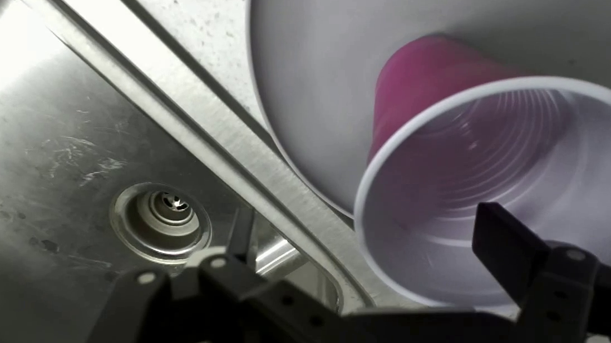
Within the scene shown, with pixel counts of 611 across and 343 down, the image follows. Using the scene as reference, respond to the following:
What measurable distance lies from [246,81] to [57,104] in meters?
0.256

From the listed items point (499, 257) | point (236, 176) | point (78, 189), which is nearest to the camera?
point (499, 257)

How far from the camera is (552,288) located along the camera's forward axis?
0.310 ft

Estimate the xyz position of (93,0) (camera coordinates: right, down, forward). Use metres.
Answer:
(-0.115, -0.093, 0.217)

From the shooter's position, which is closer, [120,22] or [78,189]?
[120,22]

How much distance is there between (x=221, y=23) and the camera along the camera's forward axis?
8.75 inches

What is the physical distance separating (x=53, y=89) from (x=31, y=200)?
0.146 metres

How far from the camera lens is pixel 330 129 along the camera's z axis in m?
0.247

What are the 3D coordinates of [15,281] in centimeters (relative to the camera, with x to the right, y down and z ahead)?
(-36.0, 13.7, 48.9)

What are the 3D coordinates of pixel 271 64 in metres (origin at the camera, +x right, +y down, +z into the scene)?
(-0.019, -0.058, 0.221)

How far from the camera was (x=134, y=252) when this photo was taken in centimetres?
48.7

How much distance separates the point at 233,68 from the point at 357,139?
0.281ft

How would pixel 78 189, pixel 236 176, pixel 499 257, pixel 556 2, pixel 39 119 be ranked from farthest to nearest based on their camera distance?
pixel 78 189 → pixel 39 119 → pixel 236 176 → pixel 556 2 → pixel 499 257

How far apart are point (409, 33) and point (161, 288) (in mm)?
182

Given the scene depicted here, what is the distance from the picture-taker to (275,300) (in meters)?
0.090

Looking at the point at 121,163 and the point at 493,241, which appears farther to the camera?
the point at 121,163

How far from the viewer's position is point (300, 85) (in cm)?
23.2

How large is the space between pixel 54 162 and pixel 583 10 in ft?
1.518

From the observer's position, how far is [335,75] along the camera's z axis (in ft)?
0.763

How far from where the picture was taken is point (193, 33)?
0.225 metres

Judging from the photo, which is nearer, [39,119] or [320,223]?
[320,223]

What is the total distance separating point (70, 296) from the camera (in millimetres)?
515

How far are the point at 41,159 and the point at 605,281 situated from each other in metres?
0.475
